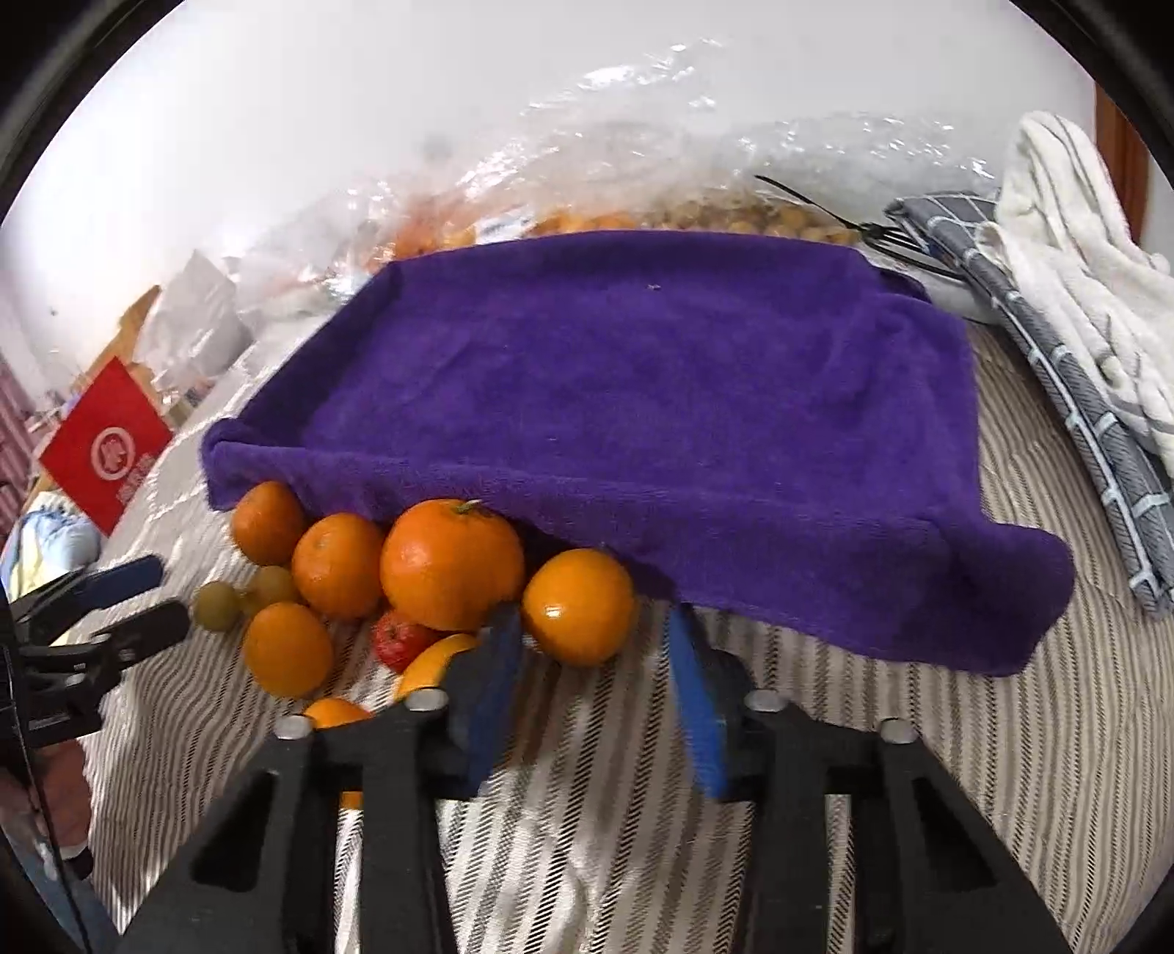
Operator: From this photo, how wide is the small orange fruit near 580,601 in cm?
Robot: Looks like 2.8 cm.
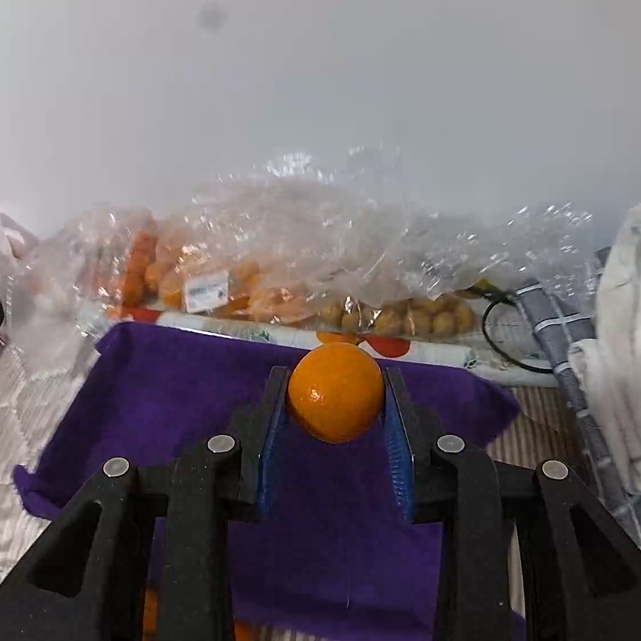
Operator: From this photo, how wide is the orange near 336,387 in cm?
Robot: Looks like 3.1 cm.
